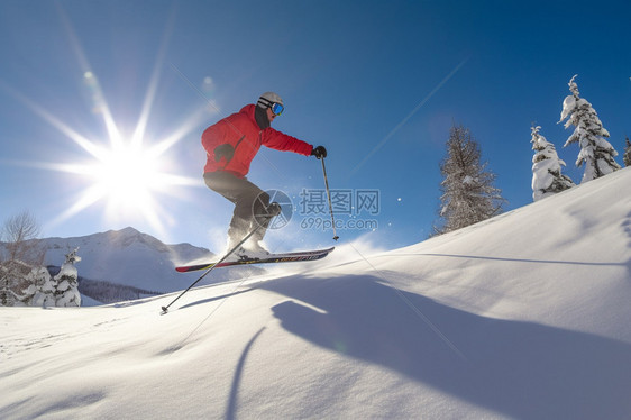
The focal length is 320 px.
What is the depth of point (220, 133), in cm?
269.0
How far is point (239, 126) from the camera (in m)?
2.776
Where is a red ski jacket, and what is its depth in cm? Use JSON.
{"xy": [244, 142], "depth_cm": 281.5}
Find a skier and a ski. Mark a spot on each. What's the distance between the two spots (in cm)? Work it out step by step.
Skier: at (236, 164), depth ≈ 282.3 cm
Ski: at (262, 259), depth ≈ 308.2 cm
Gap across the image ≈ 90.2 cm
Depth gap = 308.2 - 282.3 = 25.9 cm
Distance = sqrt(gap across the image^2 + depth gap^2) = sqrt(90.2^2 + 25.9^2) = 93.8 cm
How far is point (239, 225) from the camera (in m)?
2.808
